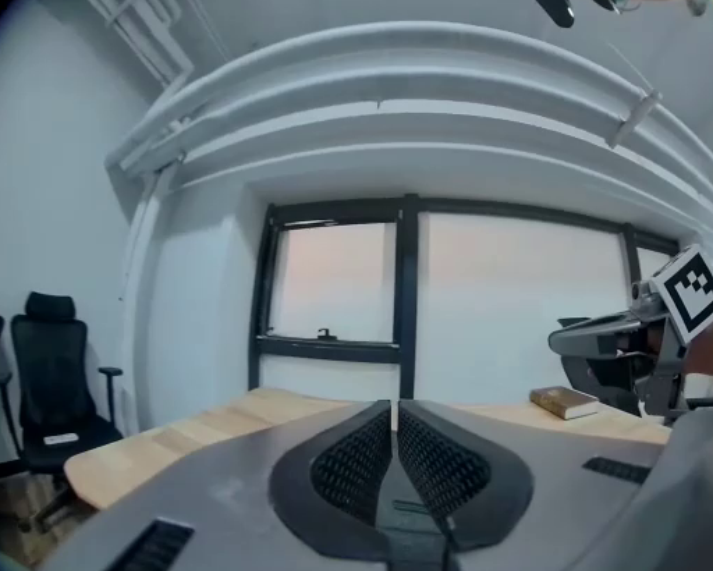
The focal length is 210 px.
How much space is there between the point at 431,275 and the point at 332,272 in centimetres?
56.4

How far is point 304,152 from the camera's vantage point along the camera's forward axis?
3.514 ft

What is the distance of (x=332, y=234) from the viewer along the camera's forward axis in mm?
1267

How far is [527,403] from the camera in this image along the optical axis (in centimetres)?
55.1

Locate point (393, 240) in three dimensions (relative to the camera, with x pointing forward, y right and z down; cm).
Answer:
(117.3, 20.6, -26.1)

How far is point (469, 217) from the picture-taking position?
43.38 inches

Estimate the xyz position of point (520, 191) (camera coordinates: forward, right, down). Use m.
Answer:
(0.933, 0.910, -0.561)

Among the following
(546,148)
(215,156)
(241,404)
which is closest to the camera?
(241,404)

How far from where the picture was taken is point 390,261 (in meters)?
1.160

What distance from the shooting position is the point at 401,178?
103.3 cm

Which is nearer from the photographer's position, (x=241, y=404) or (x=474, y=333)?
(x=241, y=404)

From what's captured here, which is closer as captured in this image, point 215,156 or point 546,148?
point 546,148

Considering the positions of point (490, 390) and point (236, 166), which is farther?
point (236, 166)

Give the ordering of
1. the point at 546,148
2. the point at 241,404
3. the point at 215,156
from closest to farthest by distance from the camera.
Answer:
1. the point at 241,404
2. the point at 546,148
3. the point at 215,156

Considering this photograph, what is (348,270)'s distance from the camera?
3.970 feet

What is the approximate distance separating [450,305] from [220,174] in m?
1.607

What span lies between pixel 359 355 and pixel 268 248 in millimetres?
863

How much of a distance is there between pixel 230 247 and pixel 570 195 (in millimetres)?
1955

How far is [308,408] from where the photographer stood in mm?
662

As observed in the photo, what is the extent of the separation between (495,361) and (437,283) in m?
0.530

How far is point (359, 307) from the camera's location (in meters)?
1.163

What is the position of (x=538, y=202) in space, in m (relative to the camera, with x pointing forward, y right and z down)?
(0.968, 1.094, -0.539)

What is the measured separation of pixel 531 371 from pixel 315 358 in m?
1.210
